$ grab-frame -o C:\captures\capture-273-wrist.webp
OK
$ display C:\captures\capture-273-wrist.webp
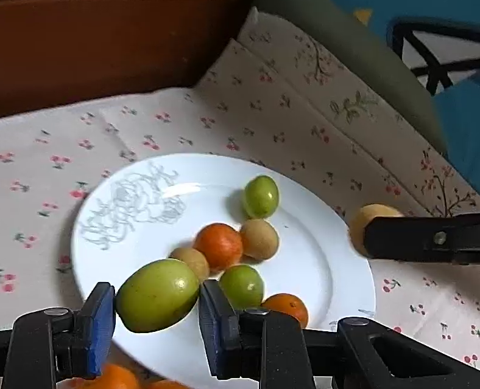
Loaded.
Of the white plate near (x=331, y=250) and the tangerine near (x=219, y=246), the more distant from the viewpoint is the white plate.
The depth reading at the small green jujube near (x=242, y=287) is 25.8 cm.
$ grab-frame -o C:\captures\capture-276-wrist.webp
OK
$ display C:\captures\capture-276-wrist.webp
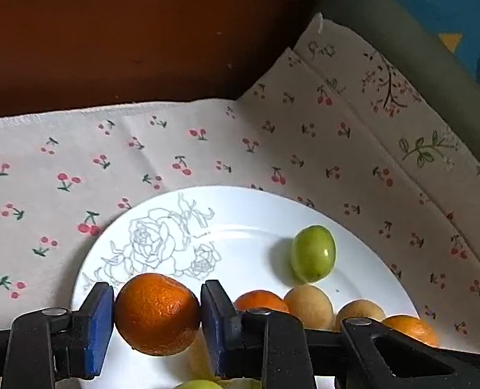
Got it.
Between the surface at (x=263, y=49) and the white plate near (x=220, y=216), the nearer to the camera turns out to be the white plate near (x=220, y=216).
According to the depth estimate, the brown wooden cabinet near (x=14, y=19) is 24.7 cm from the camera.
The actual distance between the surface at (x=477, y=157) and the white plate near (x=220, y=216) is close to 18.3 cm.
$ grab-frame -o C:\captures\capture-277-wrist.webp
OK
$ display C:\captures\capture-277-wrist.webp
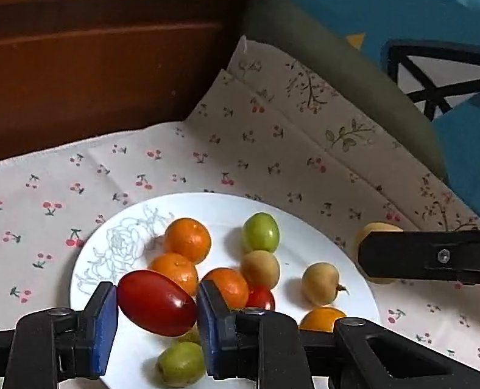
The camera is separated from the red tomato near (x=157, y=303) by 14.1 cm.
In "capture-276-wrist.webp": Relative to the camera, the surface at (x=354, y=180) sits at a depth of 35.0 cm.
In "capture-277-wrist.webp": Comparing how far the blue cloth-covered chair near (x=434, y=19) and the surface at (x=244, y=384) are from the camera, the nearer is the surface at (x=244, y=384).
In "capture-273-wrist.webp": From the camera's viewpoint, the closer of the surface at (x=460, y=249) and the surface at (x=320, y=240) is the surface at (x=460, y=249).
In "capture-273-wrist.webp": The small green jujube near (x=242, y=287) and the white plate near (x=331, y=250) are 10.1 cm apart.
